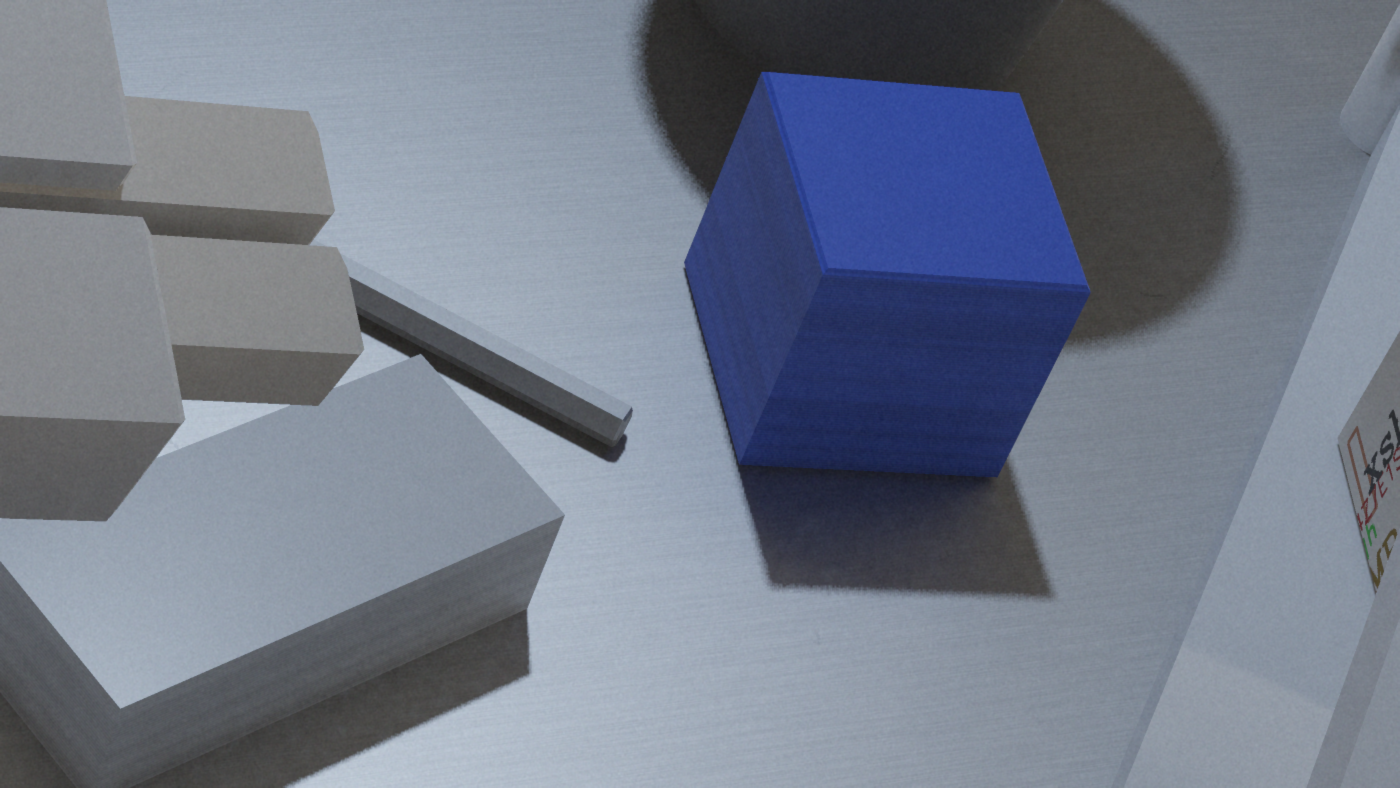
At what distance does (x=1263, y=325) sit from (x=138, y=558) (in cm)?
21.6

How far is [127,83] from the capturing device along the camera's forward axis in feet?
2.145

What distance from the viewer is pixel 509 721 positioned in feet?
1.926

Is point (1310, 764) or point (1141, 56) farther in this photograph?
point (1141, 56)

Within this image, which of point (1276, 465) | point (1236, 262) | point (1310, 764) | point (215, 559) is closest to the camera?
point (215, 559)

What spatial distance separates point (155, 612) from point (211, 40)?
14.0cm

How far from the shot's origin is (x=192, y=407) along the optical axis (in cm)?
61.0

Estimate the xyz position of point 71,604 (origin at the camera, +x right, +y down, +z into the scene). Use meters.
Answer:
(-0.082, 0.027, 0.551)

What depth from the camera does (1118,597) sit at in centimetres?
63.9

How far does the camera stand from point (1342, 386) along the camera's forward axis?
0.661 m

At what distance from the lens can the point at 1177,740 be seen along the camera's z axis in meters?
0.598

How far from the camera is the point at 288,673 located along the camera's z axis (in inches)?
22.31

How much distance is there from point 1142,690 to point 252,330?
0.258m

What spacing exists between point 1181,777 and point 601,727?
0.081 m

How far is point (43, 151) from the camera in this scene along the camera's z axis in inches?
15.43

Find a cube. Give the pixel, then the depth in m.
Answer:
(882, 276), 0.610 m

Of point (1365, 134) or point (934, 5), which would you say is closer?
point (934, 5)

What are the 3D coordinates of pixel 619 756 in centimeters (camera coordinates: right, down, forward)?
(-1.1, 5.0, 58.8)
